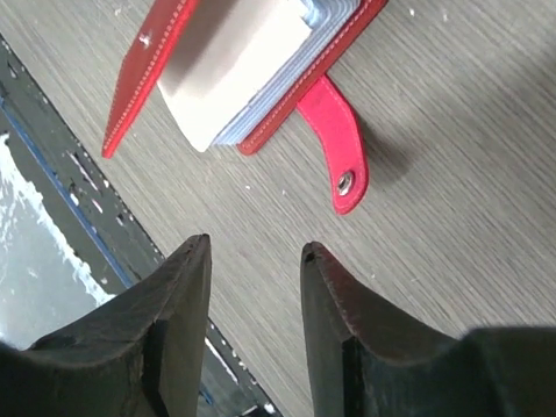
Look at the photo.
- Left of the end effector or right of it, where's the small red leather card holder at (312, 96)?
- right
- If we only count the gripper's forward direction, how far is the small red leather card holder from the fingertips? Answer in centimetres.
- 8.1 centimetres
